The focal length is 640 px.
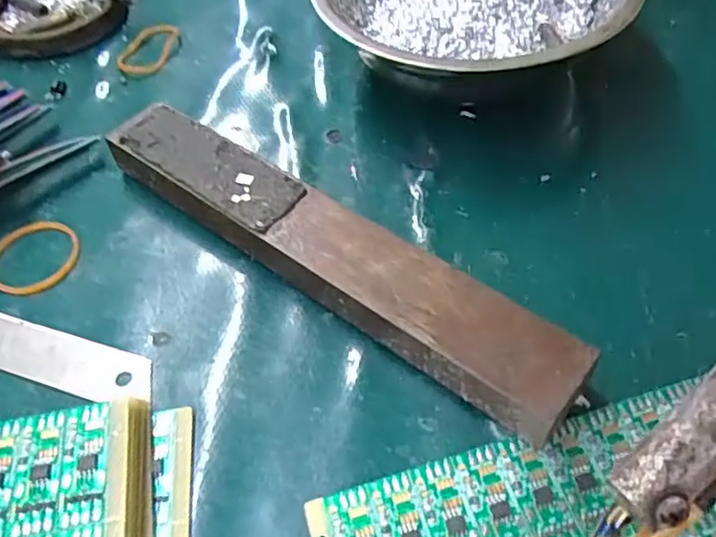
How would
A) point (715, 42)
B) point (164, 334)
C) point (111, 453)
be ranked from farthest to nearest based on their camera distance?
point (715, 42) → point (164, 334) → point (111, 453)

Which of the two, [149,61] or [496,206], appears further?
[149,61]

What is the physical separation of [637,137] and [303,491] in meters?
0.186

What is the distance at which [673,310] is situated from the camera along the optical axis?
200 millimetres

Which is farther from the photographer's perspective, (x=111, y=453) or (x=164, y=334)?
(x=164, y=334)

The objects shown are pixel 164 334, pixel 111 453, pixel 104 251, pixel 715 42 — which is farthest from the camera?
pixel 715 42

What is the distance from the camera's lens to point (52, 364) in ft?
0.669

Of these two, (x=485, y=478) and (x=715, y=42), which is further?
(x=715, y=42)

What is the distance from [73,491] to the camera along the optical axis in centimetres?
16.4

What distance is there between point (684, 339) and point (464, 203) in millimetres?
84

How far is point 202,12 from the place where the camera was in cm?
33.1

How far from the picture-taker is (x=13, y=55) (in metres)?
0.312

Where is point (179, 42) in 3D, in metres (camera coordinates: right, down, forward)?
(-0.087, -0.110, 0.313)

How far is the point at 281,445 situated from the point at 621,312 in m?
0.112

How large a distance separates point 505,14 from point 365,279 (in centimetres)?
14.2

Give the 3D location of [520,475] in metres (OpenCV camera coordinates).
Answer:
(0.043, 0.055, 0.171)

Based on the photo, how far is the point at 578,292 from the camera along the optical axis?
0.207 m

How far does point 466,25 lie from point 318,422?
17.7cm

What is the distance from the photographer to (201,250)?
0.230 metres

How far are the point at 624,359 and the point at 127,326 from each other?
157 mm

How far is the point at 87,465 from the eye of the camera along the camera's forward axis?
0.548 ft

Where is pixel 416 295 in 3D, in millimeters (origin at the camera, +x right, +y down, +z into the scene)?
(17, 8, 189)

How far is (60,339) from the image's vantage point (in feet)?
0.685
